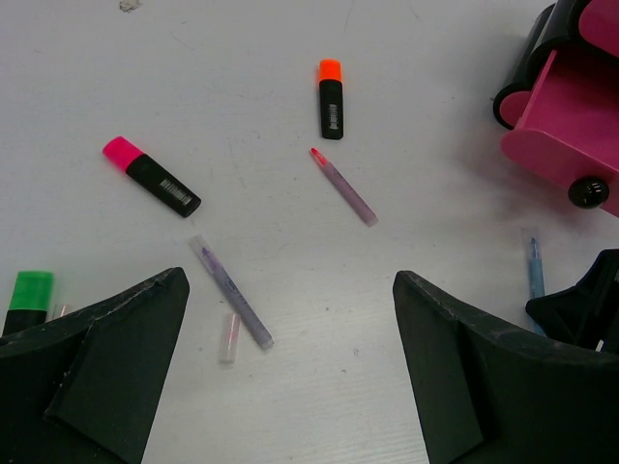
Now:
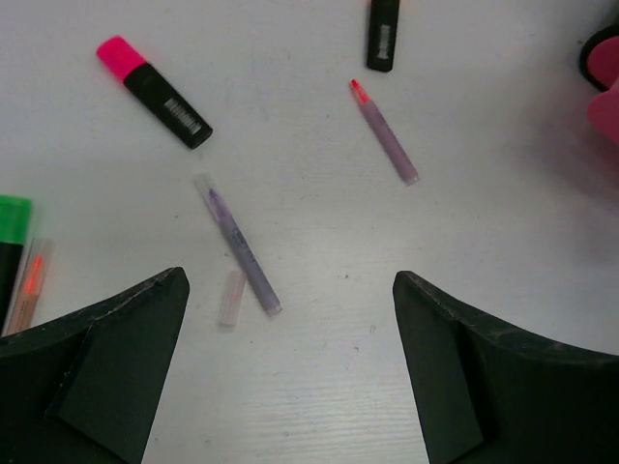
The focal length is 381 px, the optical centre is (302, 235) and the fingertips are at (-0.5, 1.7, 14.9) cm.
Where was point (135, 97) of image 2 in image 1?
[136, 181]
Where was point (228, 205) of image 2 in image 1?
[219, 259]
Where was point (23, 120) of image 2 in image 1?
[44, 211]
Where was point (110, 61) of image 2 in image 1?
[114, 156]
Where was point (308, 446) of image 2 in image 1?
out of view
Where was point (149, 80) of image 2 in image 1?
[146, 167]
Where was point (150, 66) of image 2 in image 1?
[146, 156]
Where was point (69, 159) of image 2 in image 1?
[83, 237]
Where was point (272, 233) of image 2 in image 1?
[258, 279]
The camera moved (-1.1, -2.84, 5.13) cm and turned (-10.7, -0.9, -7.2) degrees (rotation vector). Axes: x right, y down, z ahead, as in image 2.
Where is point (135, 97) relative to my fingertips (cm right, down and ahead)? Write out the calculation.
In image 1: (136, 181)
Lens distortion: small
Without the rotation = (136, 181) rotated by (10.7, 0.9, 7.2) degrees = (148, 85)
Disparity in x = 148 - 135 = 13 px
Pixels from centre = 148 - 302 = -154 px
Depth = (focal length * move right - pixels from centre * move ahead) / disparity = (381 * (-1.1) - (-154) * 5.13) / 13 = (-419.1 - (-790.02)) / 13 = 370.92 / 13 = 28.5 cm
Right of the camera: about -12.6 cm
Down from the camera: about -10.5 cm
From the fingertips = (right, down, depth) - fingertips = (-12.6, -10.5, 28.5) - (-0.5, 1.7, 14.9) = (-12.1, -12.2, 13.6) cm
Would closing now pinch that exact spot? no
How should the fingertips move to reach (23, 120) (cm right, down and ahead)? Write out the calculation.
In image 1: (44, 211)
Lens distortion: small
Without the rotation = (44, 211) rotated by (10.7, 0.9, 7.2) degrees = (53, 105)
Disparity in x = 53 - 23 = 30 px
Pixels from centre = 53 - 302 = -249 px
Depth = (focal length * move right - pixels from centre * move ahead) / disparity = (381 * (-1.1) - (-249) * 5.13) / 30 = (-419.1 - (-1277.37)) / 30 = 858.27 / 30 = 28.6 cm
Right of the camera: about -21.2 cm
Down from the camera: about -8.8 cm
From the fingertips = (right, down, depth) - fingertips = (-21.2, -8.8, 28.6) - (-0.5, 1.7, 14.9) = (-20.7, -10.5, 13.7) cm
Would closing now pinch that exact spot? no
